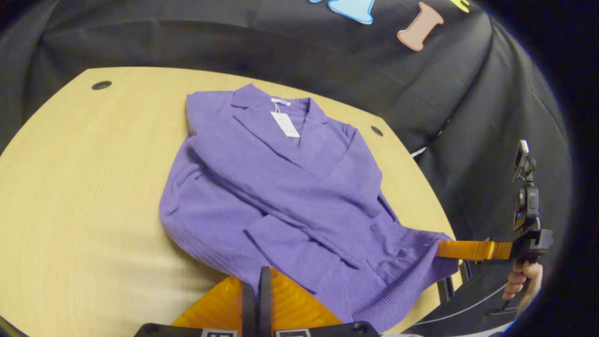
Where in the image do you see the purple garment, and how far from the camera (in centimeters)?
[283,200], 30.0 centimeters

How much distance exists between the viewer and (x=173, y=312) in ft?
0.50

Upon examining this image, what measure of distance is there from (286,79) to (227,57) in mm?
222

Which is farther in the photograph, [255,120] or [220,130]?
[255,120]

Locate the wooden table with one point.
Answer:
(65, 193)

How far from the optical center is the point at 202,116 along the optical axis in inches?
14.62

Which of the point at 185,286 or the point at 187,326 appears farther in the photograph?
the point at 185,286

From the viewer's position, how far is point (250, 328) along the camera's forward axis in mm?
68

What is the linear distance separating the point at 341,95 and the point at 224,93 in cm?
47.0

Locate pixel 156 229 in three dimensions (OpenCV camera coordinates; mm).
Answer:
(-182, 88, 216)

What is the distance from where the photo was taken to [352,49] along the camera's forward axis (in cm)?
63.4

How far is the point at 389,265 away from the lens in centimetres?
31.5

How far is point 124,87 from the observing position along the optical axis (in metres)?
0.39

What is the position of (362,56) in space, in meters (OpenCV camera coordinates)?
(0.255, -0.465, 0.660)

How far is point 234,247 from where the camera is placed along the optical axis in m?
0.24

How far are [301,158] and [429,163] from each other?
84.8cm

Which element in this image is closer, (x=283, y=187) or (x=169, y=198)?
(x=169, y=198)

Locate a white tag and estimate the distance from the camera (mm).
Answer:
[285,124], 520 mm

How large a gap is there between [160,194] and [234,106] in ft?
1.05

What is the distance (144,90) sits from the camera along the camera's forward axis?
411 millimetres
